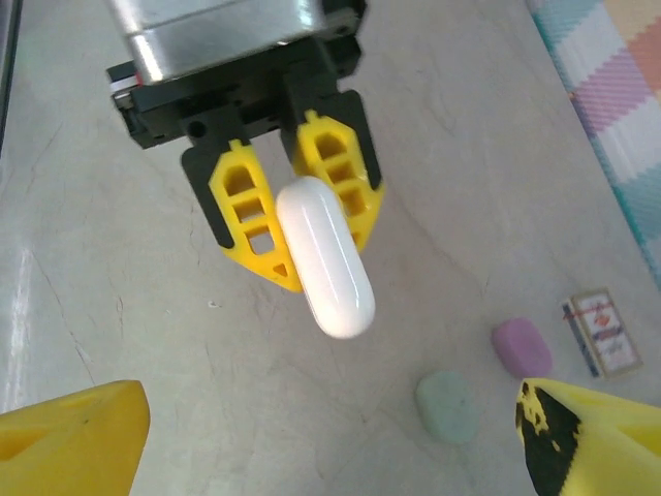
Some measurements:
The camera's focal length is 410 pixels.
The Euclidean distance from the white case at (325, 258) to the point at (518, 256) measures 0.394 meters.
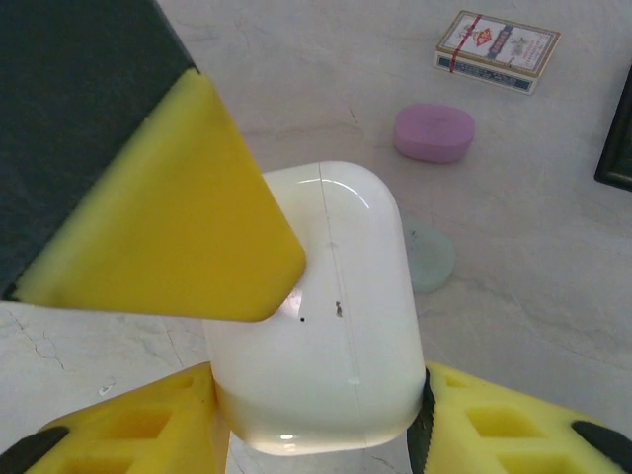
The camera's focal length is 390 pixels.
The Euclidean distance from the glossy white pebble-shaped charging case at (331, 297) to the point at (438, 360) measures 0.191 meters.
